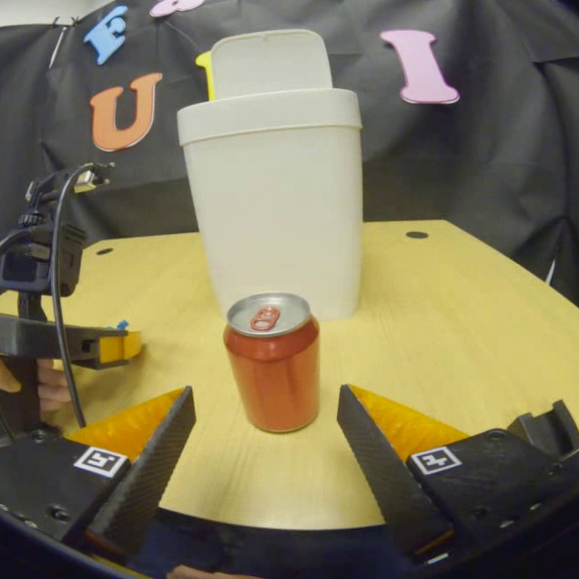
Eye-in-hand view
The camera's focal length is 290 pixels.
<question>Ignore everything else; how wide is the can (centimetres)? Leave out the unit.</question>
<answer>5.7</answer>
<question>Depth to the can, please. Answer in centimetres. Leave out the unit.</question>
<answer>16.8</answer>
